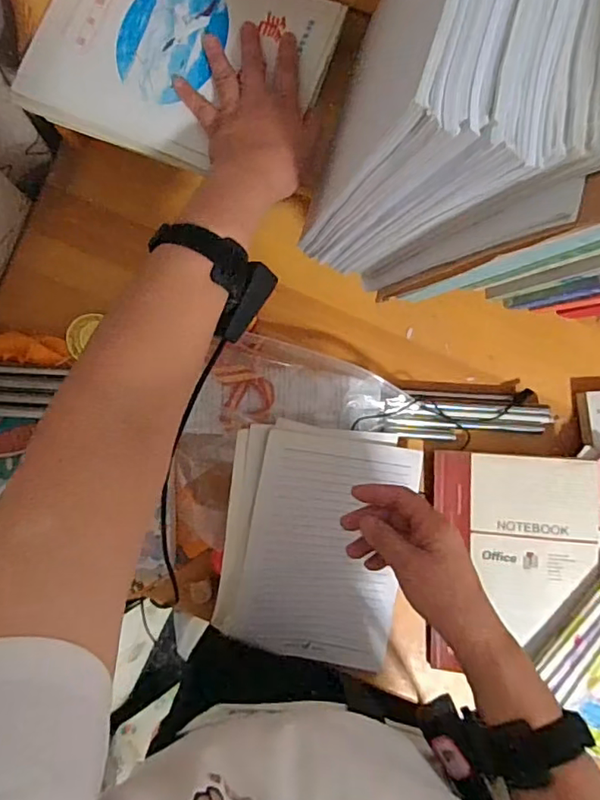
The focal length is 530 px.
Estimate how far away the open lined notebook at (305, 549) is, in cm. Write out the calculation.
Endpoints: (334, 430), (288, 656)
Physical size ≈ 25.8 cm
Apparent size = √((334 − 288)² + (656 − 430)²) = 231 px
Distance from the camera = focal length × physical size ÷ apparent size = 530 × 25.8 ÷ 231 = 59.2 cm
